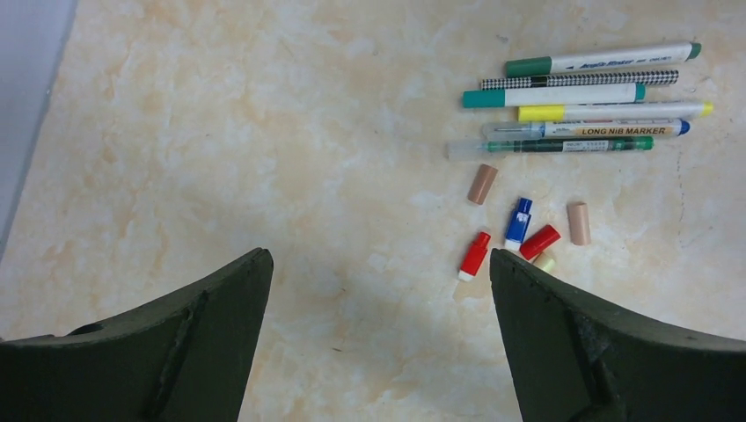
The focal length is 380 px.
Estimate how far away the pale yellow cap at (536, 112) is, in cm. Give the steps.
True span ≈ 3.1 cm
Opposite edges: (518, 113), (564, 112)
Span in the image = √((564 − 518)² + (113 − 112)²) = 46 px
Depth = focal length × true span ÷ span in the image = 380 × 3.1 ÷ 46 = 25.6 cm
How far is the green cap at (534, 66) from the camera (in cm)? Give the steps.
True span ≈ 3.1 cm
Opposite edges: (506, 70), (550, 65)
Span in the image = √((550 − 506)² + (70 − 65)²) = 44 px
Depth = focal length × true span ÷ span in the image = 380 × 3.1 ÷ 44 = 26.8 cm
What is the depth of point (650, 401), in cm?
6.1
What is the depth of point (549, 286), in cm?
10.2
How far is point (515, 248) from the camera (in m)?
0.286
